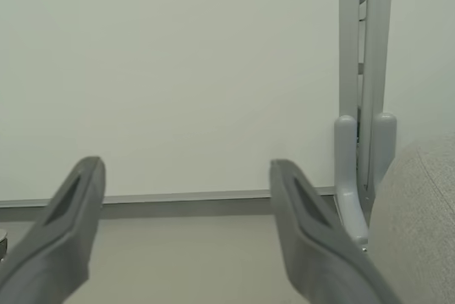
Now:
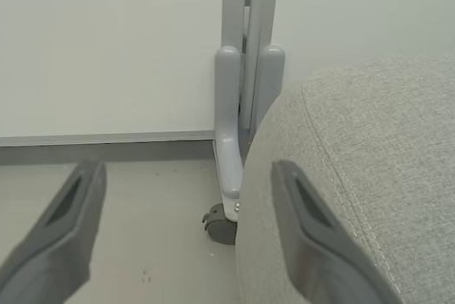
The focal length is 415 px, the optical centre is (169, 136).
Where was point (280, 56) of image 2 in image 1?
[392, 121]
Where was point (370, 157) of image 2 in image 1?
out of view
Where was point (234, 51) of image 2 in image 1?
[350, 119]
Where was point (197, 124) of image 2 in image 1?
[321, 181]
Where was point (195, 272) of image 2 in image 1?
out of view
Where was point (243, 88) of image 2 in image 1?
[360, 149]
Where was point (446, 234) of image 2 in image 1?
out of view
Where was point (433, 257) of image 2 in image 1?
out of view
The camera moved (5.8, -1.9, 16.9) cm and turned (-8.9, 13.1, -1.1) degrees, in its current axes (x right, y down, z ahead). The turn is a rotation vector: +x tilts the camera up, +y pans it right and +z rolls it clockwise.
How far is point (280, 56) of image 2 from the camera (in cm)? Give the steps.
In image 1: (392, 121)
Lens distortion: small
Without the rotation = (392, 121) rotated by (8.9, -13.1, 1.1) degrees = (285, 63)
Disparity in y = 63 - 56 = 7 px, too small to triangulate
Estimated depth: about 63.9 cm
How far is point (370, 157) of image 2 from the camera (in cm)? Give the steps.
In image 1: out of view, so can't triangulate
Estimated depth: about 25.9 cm
